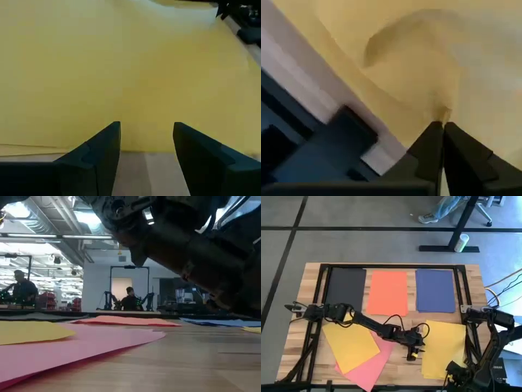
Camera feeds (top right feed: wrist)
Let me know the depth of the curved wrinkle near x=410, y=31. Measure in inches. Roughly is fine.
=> 5 in
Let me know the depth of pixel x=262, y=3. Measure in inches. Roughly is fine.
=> 5 in
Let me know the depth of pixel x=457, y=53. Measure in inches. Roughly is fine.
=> 5 in
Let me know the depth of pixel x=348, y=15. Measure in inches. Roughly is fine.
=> 5 in
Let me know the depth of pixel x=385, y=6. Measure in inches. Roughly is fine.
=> 4 in
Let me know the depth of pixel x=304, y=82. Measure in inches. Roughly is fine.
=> 5 in
